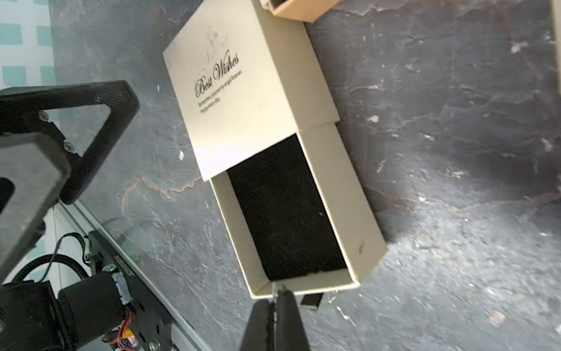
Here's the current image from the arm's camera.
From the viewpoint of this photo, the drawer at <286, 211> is 7 inches away.
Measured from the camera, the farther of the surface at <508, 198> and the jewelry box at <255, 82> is the jewelry box at <255, 82>.
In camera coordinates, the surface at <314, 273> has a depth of 7 inches.
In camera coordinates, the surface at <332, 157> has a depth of 6 inches.
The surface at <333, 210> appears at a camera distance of 5 inches.
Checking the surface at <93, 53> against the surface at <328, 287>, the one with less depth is the surface at <328, 287>.
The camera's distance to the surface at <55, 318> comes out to 13 inches.
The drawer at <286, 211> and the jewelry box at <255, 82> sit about 3 inches from each other.
